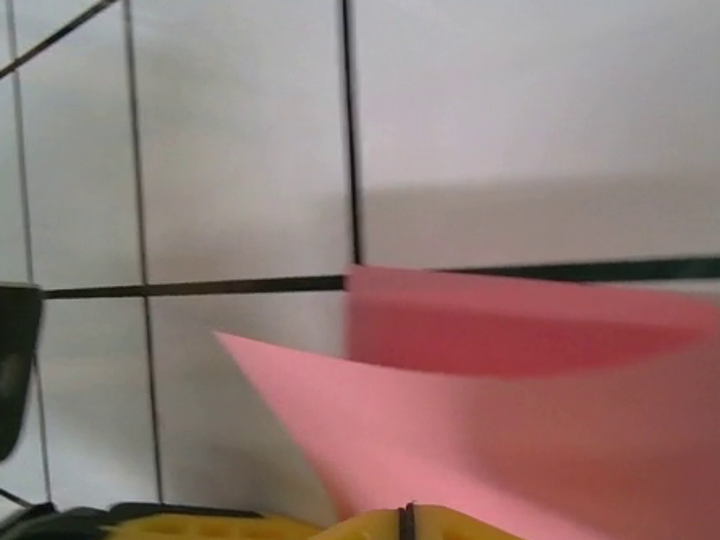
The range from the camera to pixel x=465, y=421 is 13.0 centimetres.
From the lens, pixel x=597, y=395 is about 11.1 centimetres away.
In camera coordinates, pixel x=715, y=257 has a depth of 9.7 centimetres.
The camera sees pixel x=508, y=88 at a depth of 12.2 centimetres.
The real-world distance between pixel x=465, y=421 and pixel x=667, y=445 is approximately 4.1 centimetres.
